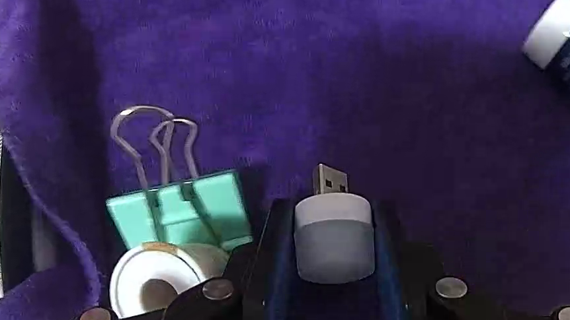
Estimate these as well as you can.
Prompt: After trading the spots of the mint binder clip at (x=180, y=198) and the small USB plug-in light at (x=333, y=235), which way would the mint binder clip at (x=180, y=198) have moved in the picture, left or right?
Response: right

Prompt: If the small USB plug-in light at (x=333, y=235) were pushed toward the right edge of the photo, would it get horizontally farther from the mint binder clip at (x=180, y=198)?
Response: yes

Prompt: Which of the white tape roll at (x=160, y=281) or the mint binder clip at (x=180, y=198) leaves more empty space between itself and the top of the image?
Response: the white tape roll

